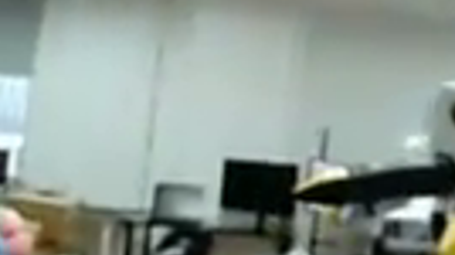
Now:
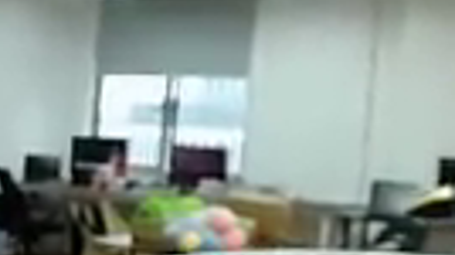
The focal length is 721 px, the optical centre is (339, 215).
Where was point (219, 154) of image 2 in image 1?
[0, 156]
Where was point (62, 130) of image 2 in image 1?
out of view
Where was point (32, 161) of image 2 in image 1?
out of view
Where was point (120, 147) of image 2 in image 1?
out of view
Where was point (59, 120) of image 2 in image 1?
out of view
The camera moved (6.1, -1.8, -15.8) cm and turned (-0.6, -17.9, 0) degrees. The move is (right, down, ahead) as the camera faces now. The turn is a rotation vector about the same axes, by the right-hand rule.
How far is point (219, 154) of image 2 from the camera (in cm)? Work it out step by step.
Same point in image 1: (0, 156)
Lens distortion: too large to triangulate
Depth by eye ≈ 572.7 cm
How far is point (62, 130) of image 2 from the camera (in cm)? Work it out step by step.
Same point in image 1: out of view, so can't triangulate
Depth by eye ≈ 619.5 cm
